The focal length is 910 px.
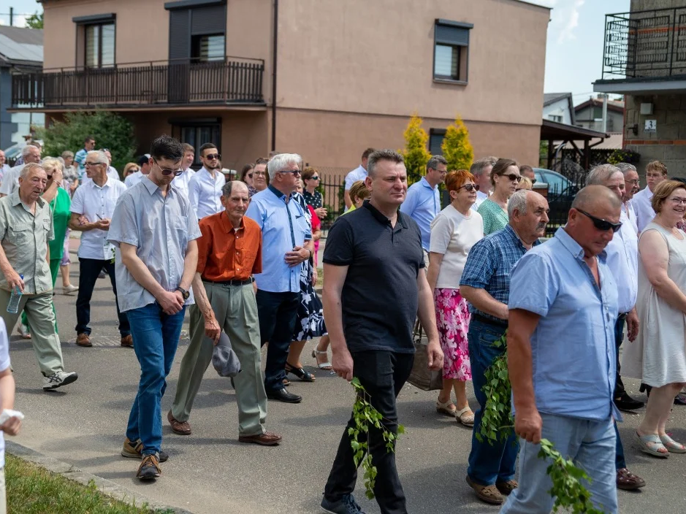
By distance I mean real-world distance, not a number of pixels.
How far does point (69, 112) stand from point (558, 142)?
39225mm

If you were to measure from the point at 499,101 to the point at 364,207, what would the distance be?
89.8 ft

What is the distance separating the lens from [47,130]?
29.6m

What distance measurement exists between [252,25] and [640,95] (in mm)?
11139

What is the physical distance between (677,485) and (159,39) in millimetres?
25639

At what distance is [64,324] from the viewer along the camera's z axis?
449 inches

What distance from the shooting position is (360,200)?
28.7ft

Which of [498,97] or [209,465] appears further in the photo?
[498,97]

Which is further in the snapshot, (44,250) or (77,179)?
(77,179)

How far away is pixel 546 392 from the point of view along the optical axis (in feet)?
13.6

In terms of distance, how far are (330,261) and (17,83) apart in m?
31.6

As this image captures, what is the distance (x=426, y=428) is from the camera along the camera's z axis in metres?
7.26

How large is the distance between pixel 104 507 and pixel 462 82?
2685 centimetres

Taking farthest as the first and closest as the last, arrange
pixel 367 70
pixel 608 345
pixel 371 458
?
1. pixel 367 70
2. pixel 371 458
3. pixel 608 345

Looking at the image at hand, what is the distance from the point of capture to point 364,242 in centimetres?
501

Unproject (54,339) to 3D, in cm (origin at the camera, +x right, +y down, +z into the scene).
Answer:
(-257, 74, 813)

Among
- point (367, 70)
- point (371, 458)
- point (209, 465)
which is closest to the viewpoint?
point (371, 458)

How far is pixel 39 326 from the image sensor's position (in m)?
8.13

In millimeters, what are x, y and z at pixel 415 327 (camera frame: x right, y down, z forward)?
(656, 639, 8273)

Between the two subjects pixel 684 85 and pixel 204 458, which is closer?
pixel 204 458

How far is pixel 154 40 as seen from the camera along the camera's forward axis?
29.1 m

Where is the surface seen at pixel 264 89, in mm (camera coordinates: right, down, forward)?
(-2266, -4816, 26220)

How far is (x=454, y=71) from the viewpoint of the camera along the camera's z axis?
30.5m
